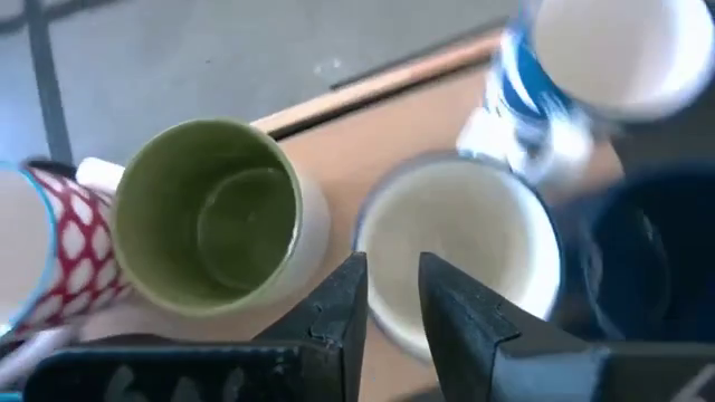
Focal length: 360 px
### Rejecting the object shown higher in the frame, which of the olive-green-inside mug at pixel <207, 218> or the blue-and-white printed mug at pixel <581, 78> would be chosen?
the olive-green-inside mug

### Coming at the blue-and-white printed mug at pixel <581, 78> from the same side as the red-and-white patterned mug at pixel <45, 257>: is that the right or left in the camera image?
left

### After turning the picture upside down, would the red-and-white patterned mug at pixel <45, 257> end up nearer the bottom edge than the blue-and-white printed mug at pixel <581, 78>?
no

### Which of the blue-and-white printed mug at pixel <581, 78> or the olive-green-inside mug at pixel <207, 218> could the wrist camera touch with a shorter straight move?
the blue-and-white printed mug

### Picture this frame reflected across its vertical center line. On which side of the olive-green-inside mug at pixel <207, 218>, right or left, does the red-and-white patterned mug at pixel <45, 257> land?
right

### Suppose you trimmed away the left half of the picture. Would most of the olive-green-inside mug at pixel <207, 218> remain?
no

